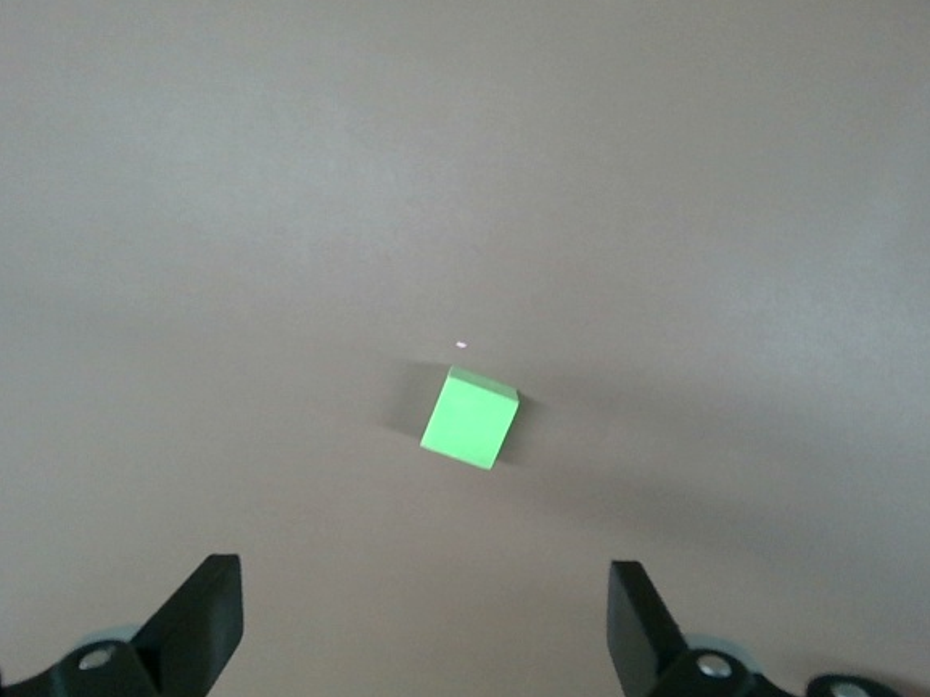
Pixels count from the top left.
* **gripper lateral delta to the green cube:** Right: 1.9 centimetres.
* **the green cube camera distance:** 49.1 centimetres.
